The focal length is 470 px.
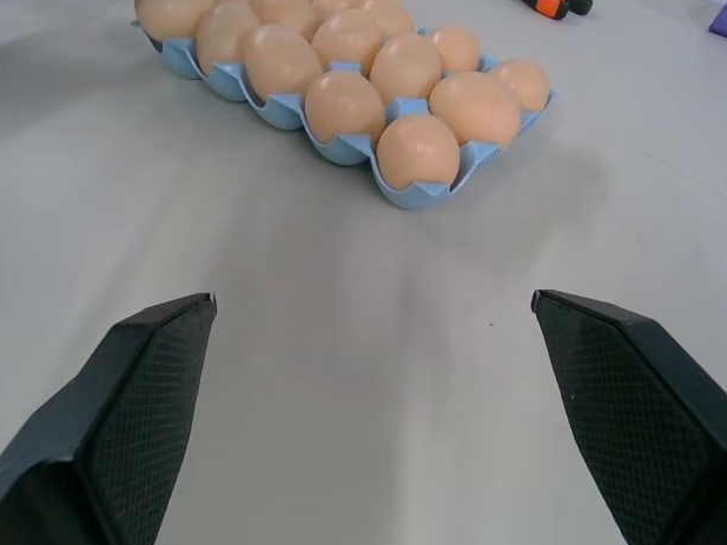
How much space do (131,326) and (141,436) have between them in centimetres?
1.7

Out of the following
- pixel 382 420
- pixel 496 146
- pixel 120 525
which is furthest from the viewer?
pixel 496 146

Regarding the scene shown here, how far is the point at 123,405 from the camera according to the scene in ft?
0.20

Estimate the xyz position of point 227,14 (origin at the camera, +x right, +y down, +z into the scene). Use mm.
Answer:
(-79, -150, 267)

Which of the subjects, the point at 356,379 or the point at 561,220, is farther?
the point at 561,220

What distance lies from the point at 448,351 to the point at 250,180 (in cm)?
13.7

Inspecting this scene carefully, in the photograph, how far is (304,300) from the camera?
19.7 centimetres

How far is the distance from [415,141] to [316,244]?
66mm

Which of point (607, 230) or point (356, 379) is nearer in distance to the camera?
point (356, 379)

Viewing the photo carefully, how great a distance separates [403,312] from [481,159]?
0.09 metres

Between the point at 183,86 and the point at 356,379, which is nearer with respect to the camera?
the point at 356,379

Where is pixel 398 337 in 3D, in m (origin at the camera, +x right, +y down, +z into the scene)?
(0.014, 0.026, 0.190)

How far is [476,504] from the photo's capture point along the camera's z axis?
14.8 cm

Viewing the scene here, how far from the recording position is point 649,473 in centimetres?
6.6

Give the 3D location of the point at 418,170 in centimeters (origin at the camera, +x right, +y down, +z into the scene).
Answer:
(2.6, -4.8, 21.9)

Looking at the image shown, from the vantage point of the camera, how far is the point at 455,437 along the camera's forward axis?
16.3 centimetres

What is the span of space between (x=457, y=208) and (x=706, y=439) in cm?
19.9

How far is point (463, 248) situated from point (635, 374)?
0.16 m

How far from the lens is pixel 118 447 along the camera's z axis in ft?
0.20

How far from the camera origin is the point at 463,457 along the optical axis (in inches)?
6.26

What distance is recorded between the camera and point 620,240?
244 mm

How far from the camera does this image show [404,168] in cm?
22.0

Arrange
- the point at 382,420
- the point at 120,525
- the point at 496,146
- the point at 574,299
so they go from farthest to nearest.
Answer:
the point at 496,146
the point at 382,420
the point at 574,299
the point at 120,525
